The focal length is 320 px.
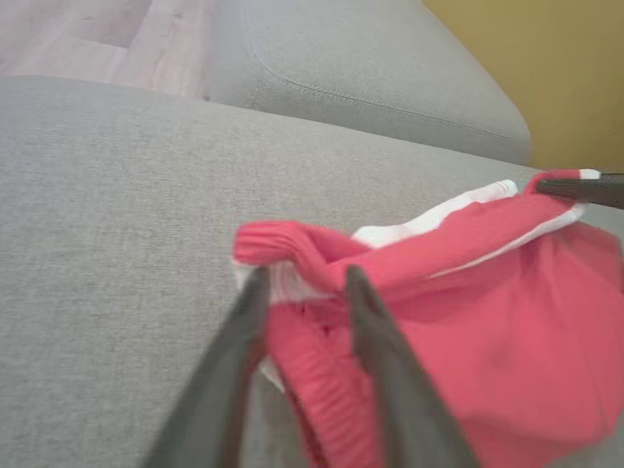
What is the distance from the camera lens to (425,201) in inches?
10.36

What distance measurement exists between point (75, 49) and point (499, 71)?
1.100 metres

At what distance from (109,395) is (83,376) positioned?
0.014 metres

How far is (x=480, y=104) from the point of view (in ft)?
1.801

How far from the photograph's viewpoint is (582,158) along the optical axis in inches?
22.87

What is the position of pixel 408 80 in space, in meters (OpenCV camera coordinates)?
(0.148, -0.235, 0.496)

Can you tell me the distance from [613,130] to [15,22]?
1457 mm

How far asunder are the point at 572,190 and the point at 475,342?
0.145 metres

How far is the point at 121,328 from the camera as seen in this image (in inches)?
5.37

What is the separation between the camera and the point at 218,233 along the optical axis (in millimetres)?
183

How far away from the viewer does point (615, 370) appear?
6.96 inches

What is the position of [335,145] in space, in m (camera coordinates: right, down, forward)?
(0.021, -0.079, 0.288)

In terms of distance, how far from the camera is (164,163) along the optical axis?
20.9cm

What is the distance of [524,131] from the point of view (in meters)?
0.596

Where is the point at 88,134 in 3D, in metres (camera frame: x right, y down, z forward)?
(-0.150, -0.067, 0.210)

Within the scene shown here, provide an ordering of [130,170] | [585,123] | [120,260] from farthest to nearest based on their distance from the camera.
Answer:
1. [585,123]
2. [130,170]
3. [120,260]

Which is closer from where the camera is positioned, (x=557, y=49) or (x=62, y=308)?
(x=62, y=308)

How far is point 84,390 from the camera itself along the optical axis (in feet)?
0.389

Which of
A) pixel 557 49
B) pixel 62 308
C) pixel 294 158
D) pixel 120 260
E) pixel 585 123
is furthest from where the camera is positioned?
pixel 557 49

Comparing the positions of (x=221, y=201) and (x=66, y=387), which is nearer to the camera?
(x=66, y=387)

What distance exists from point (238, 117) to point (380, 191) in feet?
0.446

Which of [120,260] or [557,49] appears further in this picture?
[557,49]

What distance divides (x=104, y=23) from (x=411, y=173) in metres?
1.199
